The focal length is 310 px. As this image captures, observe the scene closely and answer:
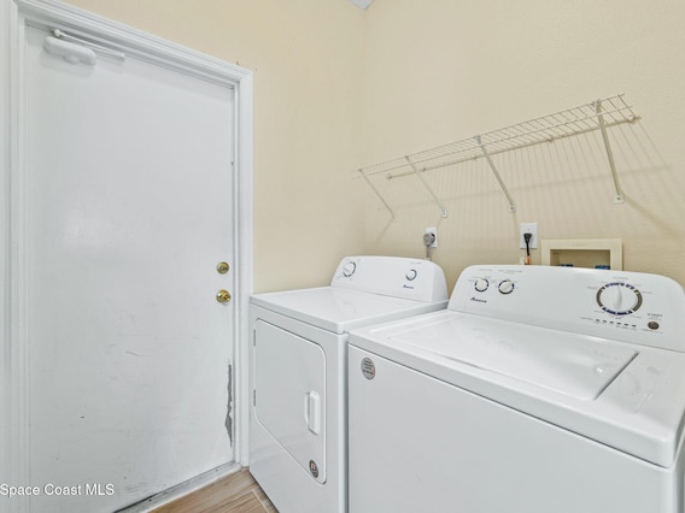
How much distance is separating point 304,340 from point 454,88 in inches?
58.9

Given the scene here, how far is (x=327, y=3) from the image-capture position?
1999 mm

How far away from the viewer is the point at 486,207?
1.55m

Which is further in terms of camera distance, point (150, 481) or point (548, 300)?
point (150, 481)

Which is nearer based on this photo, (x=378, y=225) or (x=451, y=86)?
(x=451, y=86)

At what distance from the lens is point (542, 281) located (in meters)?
1.13

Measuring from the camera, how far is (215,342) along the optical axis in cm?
163

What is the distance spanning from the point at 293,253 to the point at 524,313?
4.00ft

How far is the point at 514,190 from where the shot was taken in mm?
1450

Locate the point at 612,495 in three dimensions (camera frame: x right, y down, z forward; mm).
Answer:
(430, 383, 507)

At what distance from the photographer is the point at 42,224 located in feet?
3.97

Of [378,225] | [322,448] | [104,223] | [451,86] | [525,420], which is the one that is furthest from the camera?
[378,225]

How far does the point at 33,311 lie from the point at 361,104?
214 centimetres

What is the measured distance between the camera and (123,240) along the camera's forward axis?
1379 mm

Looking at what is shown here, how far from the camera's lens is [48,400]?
123cm

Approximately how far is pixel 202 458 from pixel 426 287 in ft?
4.72

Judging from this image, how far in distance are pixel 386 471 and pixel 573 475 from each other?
485 millimetres

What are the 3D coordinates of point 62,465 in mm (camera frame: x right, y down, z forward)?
(-1166, 869, 1269)

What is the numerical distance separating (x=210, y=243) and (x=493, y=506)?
150cm

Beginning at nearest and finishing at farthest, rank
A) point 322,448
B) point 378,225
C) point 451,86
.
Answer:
1. point 322,448
2. point 451,86
3. point 378,225

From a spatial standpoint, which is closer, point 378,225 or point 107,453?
point 107,453

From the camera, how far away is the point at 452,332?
103 cm

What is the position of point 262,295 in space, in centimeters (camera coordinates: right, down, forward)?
(-42, 20, 161)
